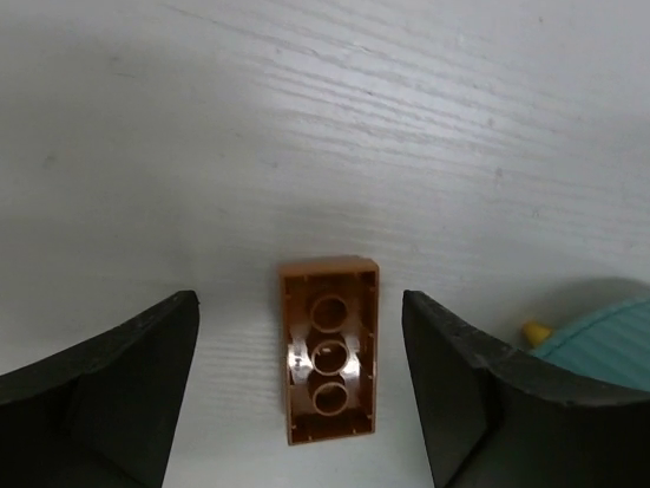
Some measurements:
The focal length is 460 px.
- my fingertips and the brown brick at (329, 350), less than 50 millimeters apart? (yes/no)
- yes
- quick check: the teal dish at (630, 338) left or right of the tool tip
Tell me briefly.
- From what I can see, right.
